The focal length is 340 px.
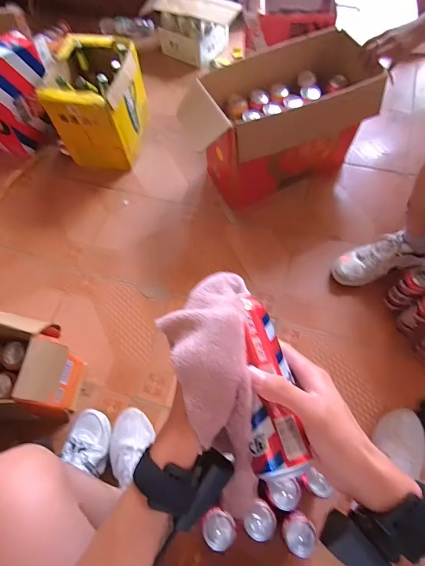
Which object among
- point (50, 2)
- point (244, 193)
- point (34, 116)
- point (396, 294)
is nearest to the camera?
point (396, 294)

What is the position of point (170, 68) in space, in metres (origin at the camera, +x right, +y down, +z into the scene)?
(-0.172, -0.891, 1.409)

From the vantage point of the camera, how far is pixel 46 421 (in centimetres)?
80.8

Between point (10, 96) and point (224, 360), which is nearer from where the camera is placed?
point (224, 360)

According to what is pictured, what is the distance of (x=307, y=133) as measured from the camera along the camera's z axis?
0.940 m

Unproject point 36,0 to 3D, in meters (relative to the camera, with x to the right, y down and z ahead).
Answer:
(-0.748, -1.199, 1.441)

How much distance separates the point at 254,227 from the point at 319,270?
0.760ft

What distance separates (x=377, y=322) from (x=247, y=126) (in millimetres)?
616

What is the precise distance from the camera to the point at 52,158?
1.200m

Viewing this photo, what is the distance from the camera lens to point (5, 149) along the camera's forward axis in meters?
1.196

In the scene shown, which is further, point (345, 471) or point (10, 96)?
point (10, 96)

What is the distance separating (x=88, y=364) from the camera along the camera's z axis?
90.8cm

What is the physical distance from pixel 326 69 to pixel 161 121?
569 millimetres

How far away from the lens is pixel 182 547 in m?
0.727

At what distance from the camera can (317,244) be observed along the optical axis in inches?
40.06

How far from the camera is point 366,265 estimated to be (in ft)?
3.052

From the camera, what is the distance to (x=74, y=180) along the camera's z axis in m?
1.200

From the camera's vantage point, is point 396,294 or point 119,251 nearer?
point 396,294

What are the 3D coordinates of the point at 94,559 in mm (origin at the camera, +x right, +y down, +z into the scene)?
(-89, 210, 258)

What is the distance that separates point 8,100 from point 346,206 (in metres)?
1.129

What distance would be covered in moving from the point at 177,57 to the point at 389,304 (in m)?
1.260

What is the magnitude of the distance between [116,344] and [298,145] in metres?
0.750

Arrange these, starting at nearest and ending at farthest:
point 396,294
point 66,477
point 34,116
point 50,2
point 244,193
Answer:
point 66,477
point 396,294
point 244,193
point 34,116
point 50,2
